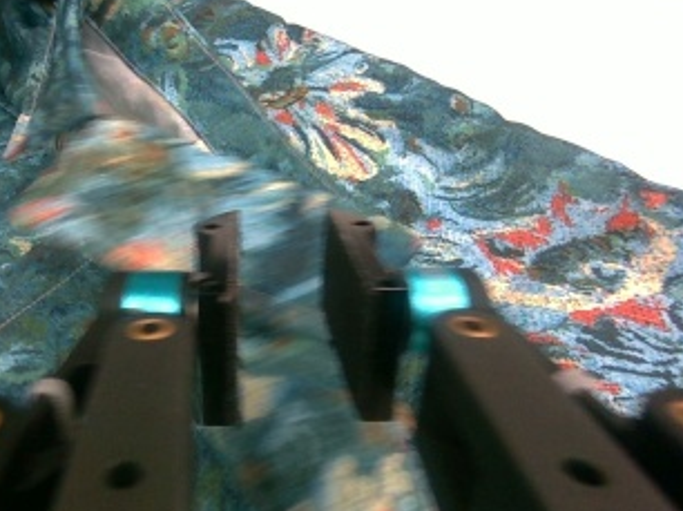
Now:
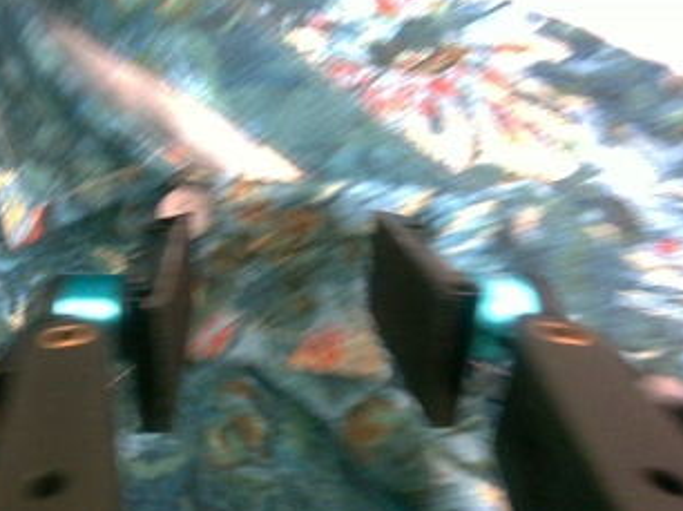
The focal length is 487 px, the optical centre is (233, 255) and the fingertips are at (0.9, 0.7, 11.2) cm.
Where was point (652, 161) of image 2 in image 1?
[434, 165]
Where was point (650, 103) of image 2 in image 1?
[437, 122]
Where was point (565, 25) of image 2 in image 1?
[388, 65]
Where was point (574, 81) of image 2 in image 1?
[385, 109]
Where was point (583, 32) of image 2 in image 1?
[396, 72]
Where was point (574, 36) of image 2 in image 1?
[391, 74]
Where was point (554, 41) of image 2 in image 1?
[375, 79]
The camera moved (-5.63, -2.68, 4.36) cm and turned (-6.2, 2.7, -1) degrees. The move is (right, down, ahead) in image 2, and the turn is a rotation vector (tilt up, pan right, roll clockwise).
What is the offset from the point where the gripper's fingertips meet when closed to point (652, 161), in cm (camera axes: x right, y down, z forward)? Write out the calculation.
Same point in image 1: (434, 165)
Lens distortion: small
Without the rotation = (434, 165) rotated by (6.2, -2.7, 1) degrees = (414, 115)
Parallax in x = 414 - 652 = -238 px
Pixels from centre = 414 - 233 = 181 px
Depth = (focal length * move right - pixels from centre * move ahead) / parallax = (487 * (-5.63) - 181 * 4.36) / (-238) = (-2741.81 - 789.16) / (-238) = -3530.97 / (-238) = 14.8 cm
Right of the camera ~ 12.9 cm
Down from the camera ~ -2.9 cm
From the fingertips = (right, down, depth) - fingertips = (12.9, -2.9, 14.8) - (0.9, 0.7, 11.2) = (12.0, -3.6, 3.6) cm
Is that point where the fingertips would close? no
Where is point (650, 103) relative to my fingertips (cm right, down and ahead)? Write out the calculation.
Same point in image 1: (437, 122)
Lens distortion: small
Without the rotation = (437, 122) rotated by (6.2, -2.7, 1) degrees = (420, 70)
Parallax in x = 420 - 650 = -230 px
Pixels from centre = 420 - 233 = 187 px
Depth = (focal length * move right - pixels from centre * move ahead) / parallax = (487 * (-5.63) - 187 * 4.36) / (-230) = (-2741.81 - 815.32) / (-230) = -3557.13 / (-230) = 15.5 cm
Right of the camera = (x - centre x) * depth / focal length = (650 - 233) * 15.5 / 487 = 13.3 cm
Down from the camera = (y - centre y) * depth / focal length = (103 - 255) * 15.5 / 487 = -4.8 cm
From the fingertips = (right, down, depth) - fingertips = (13.3, -4.8, 15.5) - (0.9, 0.7, 11.2) = (12.4, -5.5, 4.3) cm
Is that point where the fingertips would close? no
